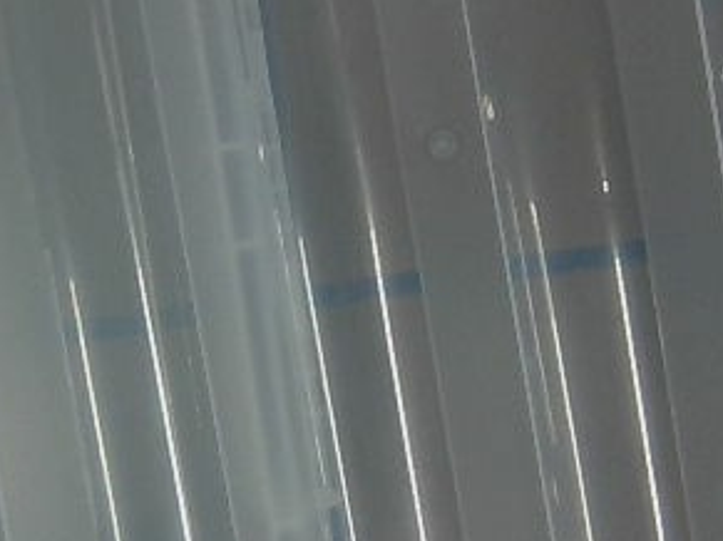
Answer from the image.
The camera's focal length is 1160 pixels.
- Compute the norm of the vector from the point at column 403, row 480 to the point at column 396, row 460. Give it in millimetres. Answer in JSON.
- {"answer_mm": 9}
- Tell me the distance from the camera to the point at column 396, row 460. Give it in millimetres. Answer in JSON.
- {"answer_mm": 507}
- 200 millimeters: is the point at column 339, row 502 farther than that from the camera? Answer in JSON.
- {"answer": true}
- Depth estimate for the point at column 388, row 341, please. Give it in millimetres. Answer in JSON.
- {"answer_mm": 502}
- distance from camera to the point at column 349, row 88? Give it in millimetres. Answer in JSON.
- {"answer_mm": 489}
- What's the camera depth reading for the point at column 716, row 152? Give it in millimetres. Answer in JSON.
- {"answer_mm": 512}
